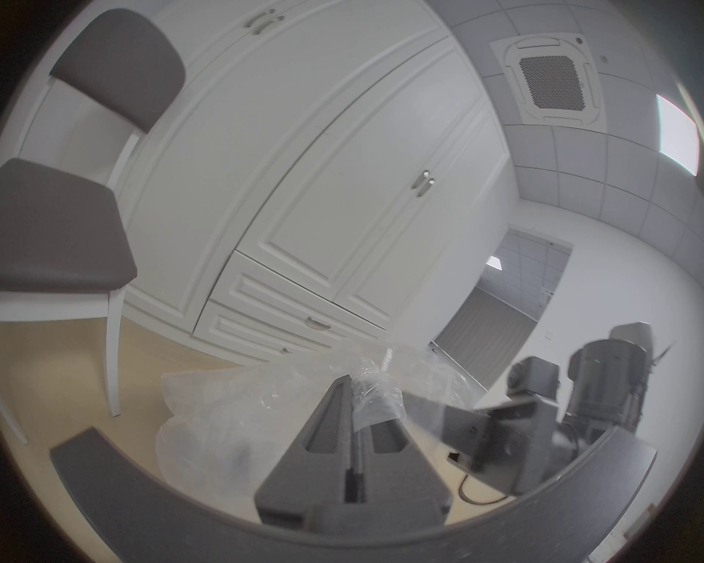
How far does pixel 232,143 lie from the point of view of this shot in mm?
About 384 millimeters.

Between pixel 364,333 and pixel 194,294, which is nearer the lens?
Pixel 194,294.

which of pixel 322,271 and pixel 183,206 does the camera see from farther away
Pixel 322,271.

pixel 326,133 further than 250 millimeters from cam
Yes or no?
Yes.

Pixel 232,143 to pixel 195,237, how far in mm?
About 280 millimeters.

